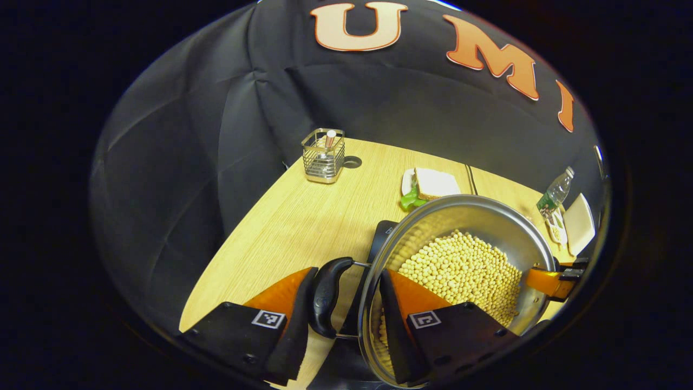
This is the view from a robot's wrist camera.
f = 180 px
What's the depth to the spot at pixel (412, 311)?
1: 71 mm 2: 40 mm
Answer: 1
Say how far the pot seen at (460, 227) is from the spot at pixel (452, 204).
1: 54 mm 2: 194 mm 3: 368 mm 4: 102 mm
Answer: 1
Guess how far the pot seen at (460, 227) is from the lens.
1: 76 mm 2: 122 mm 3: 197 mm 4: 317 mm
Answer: 3
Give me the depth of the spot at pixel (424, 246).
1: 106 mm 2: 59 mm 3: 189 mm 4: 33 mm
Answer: 3
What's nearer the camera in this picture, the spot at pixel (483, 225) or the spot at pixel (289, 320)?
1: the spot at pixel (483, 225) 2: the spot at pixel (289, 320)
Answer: 2
